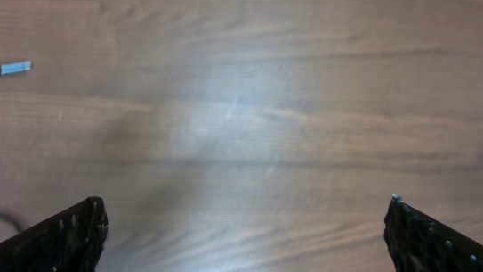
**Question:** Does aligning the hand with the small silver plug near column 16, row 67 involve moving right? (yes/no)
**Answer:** No.

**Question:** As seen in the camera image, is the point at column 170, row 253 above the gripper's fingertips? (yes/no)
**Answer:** No.

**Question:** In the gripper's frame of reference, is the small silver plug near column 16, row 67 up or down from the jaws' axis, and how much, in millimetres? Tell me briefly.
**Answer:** Shift 28 millimetres down.

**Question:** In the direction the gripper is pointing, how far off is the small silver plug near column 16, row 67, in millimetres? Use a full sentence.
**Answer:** The approach depth from the fingertips to the small silver plug near column 16, row 67 is about 252 millimetres.

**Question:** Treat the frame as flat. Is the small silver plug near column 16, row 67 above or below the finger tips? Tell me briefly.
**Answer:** In the frame, the small silver plug near column 16, row 67 is above the finger tips.

